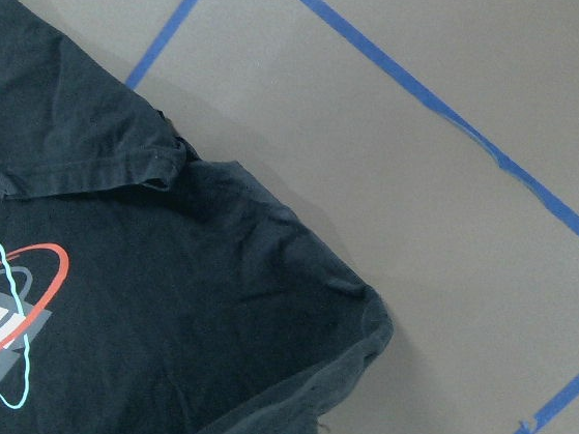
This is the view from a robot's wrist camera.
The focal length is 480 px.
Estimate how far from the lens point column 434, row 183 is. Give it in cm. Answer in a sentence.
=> Point column 434, row 183 has a depth from the camera of 34.7 centimeters.
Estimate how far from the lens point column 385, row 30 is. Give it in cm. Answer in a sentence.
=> Point column 385, row 30 has a depth from the camera of 34.6 centimeters.
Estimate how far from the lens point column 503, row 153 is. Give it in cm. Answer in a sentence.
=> Point column 503, row 153 has a depth from the camera of 33.7 centimeters.
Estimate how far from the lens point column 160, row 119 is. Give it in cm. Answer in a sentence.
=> Point column 160, row 119 has a depth from the camera of 37.6 centimeters.
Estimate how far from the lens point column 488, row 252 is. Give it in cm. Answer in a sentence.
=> Point column 488, row 252 has a depth from the camera of 34.3 centimeters.
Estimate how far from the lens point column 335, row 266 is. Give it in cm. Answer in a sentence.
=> Point column 335, row 266 has a depth from the camera of 36.0 centimeters.
